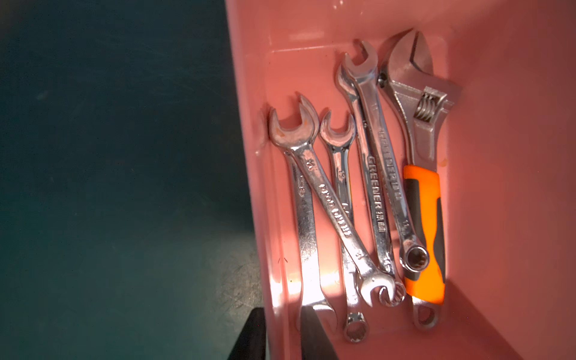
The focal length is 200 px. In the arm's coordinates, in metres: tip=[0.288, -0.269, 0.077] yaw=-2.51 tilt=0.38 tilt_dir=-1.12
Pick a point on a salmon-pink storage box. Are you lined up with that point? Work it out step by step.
Salmon-pink storage box: at (502, 45)
Going straight down, the gripper lands at: (281, 253)
Gap right in the picture ~ 0.120 m
Gap up in the picture ~ 0.120 m
Picture right, in the arm's axes = (cos(yaw), sin(yaw)) = (cos(-2.51), sin(-2.51)) = (-0.807, -0.590)
Picture up, in the arm's axes = (-sin(yaw), cos(yaw)) = (0.590, -0.807)
Move = gap right * picture right + gap up * picture up = 0.120 * (-0.807, -0.590) + 0.120 * (0.590, -0.807) = (-0.026, -0.168) m
Goal = tip + move = (0.288, -0.269) + (-0.026, -0.168) = (0.262, -0.437) m
Distance to move = sqrt((-0.026)**2 + (-0.168)**2) = 0.170 m
Lined up (within 0.02 m)? 0.170 >= 0.02, so no
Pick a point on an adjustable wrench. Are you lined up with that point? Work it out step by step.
Adjustable wrench: at (423, 96)
Going straight down, the gripper lands at: (281, 253)
Gap right in the picture ~ 0.092 m
Gap up in the picture ~ 0.101 m
Picture right, in the arm's axes = (cos(yaw), sin(yaw)) = (cos(-2.51), sin(-2.51)) = (-0.807, -0.590)
Picture up, in the arm's axes = (-sin(yaw), cos(yaw)) = (0.590, -0.807)
Move = gap right * picture right + gap up * picture up = 0.092 * (-0.807, -0.590) + 0.101 * (0.590, -0.807) = (-0.015, -0.136) m
Goal = tip + move = (0.288, -0.269) + (-0.015, -0.136) = (0.273, -0.405) m
Distance to move = sqrt((-0.015)**2 + (-0.136)**2) = 0.137 m
Lined up (within 0.02 m)? 0.137 >= 0.02, so no
